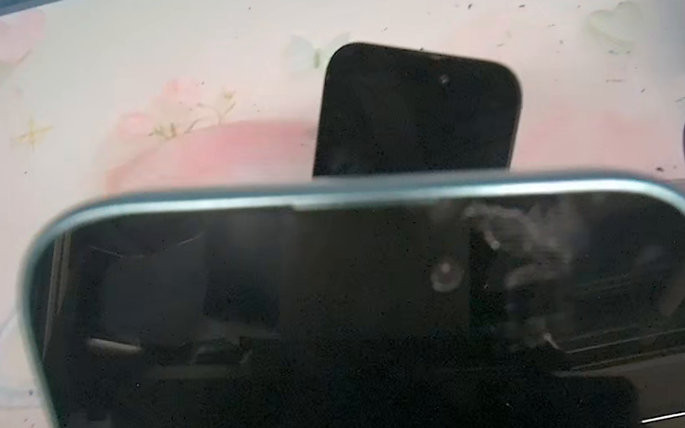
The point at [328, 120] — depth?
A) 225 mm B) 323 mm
A) 225 mm
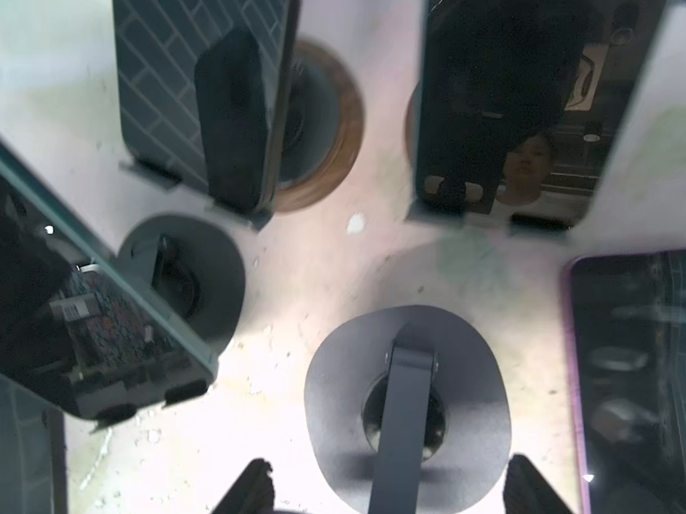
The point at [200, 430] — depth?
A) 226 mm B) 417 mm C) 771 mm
A) 226 mm
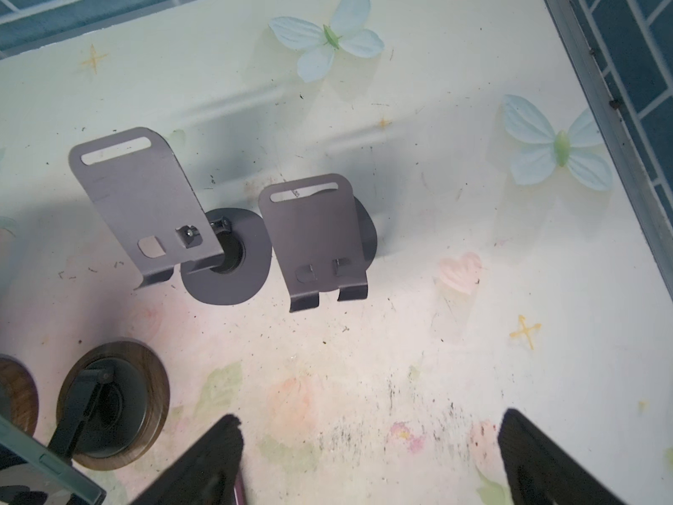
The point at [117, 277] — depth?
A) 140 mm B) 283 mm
B) 283 mm
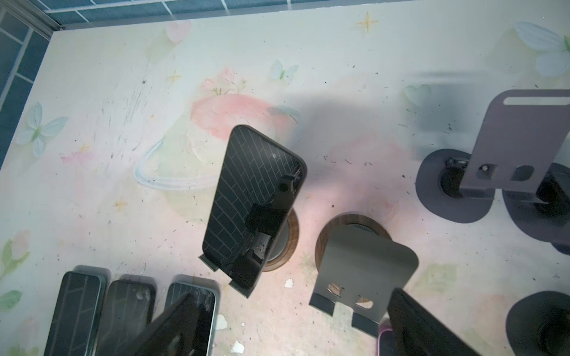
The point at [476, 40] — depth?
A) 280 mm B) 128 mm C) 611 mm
A) 280 mm
